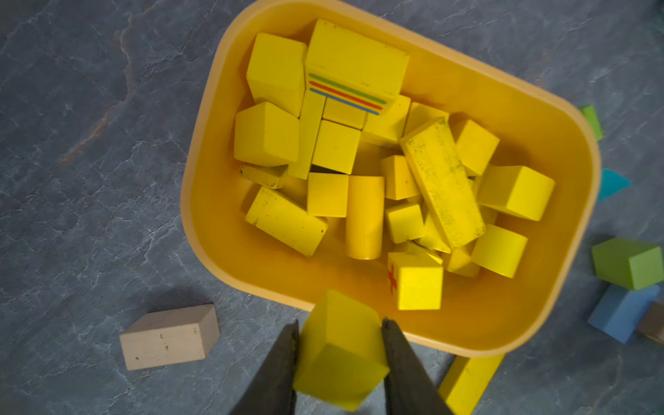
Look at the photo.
Please determine how far apart the yellow cube at (341, 362) and the cross-marked cube at (419, 286) are. Answer in mm. roughly 96 mm
Tell me the actual length of the striped block. Answer in mm. roughly 57 mm
distance from camera to the yellow cube at (341, 362)? Answer in mm. roughly 73 mm
Find the depth of the cross-marked cube at (419, 286). Answer in mm. roughly 153 mm
What's the depth of the striped block in this frame? Answer in mm. roughly 135 mm
